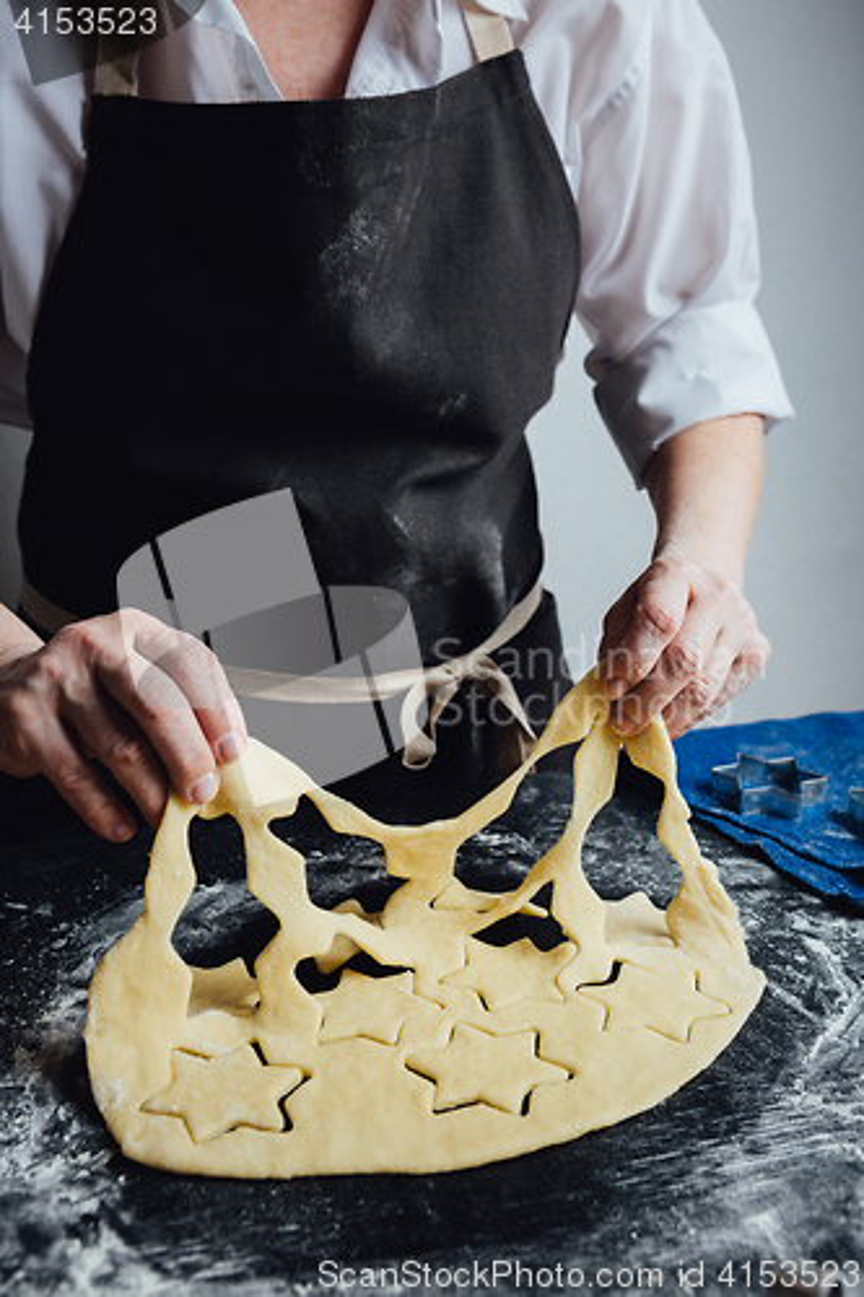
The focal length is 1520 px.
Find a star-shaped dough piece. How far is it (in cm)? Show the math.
Position in the image: (224, 1093)
Edge pixels: (144, 1106), (299, 1082)
Apparent size = √((299 - 144)² + (1106 - 1082)²) = 157 px
Physical size ≈ 7.5 cm
Depth = focal length × physical size / apparent size = 1520 × 7.5 / 157 = 72.6 cm
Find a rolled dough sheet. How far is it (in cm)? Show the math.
Position in the image: (429, 989)
Edge pixels: (92, 1051), (735, 927)
Apparent size = √((735 - 92)² + (1051 - 927)²) = 655 px
Physical size ≈ 32.4 cm
Depth = focal length × physical size / apparent size = 1520 × 32.4 / 655 = 75.2 cm
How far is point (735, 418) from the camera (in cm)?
99.0
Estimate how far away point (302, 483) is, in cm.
88.1
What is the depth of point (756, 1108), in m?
0.709
